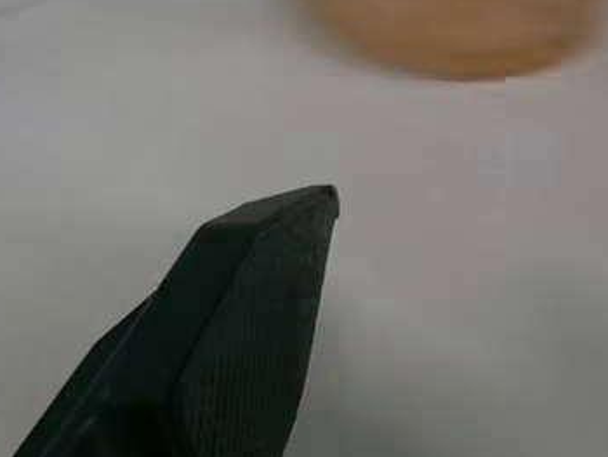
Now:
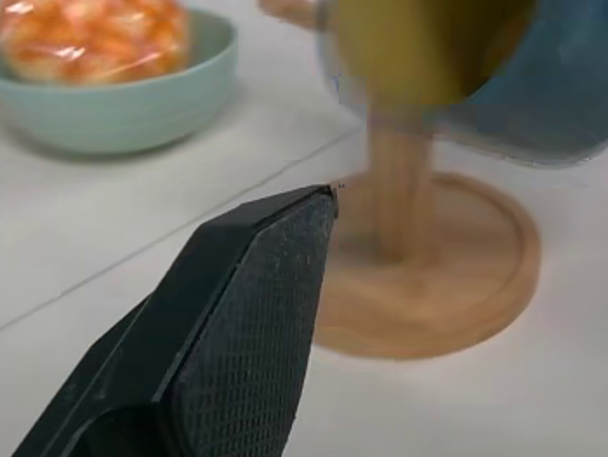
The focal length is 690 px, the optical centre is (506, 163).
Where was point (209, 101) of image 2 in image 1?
out of view
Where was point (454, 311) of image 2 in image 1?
[505, 38]
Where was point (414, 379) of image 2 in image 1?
[453, 100]
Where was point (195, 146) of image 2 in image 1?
out of view
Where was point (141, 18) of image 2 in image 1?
out of view
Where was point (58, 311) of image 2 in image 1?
[78, 1]
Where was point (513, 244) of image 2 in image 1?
out of view
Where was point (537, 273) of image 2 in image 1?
[603, 20]
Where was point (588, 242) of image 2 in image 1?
out of view
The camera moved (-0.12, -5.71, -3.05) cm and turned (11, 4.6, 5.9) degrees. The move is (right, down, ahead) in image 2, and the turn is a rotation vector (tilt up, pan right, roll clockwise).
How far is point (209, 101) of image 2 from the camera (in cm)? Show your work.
Same point in image 1: out of view, so can't triangulate
Depth by eye ≈ 39.7 cm
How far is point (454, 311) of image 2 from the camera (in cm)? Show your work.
Same point in image 1: (505, 38)
Lens distortion: small
Corrected for the turn = (505, 38) rotated by (-11, -4.6, -5.9) degrees = (444, 175)
Disparity in y = 175 - 311 = -136 px
Pixels from centre = 175 - 163 = 12 px
Depth = (focal length × move down - pixels from centre × move ahead) / disparity = (690 × (-5.71) - 12 × (-3.05)) / (-136) = (-3939.9 - (-36.6)) / (-136) = -3903.3 / (-136) = 28.7 cm
